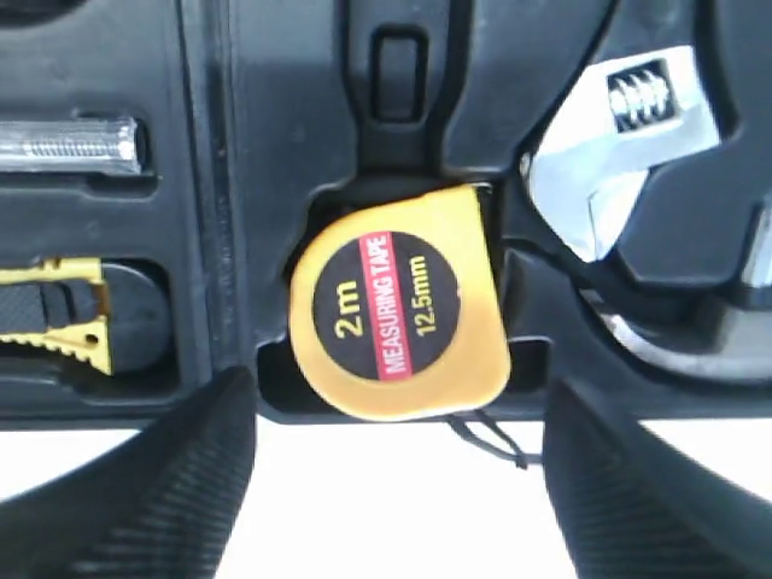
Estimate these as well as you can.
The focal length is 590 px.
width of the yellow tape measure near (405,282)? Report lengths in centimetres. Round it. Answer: 6 centimeters
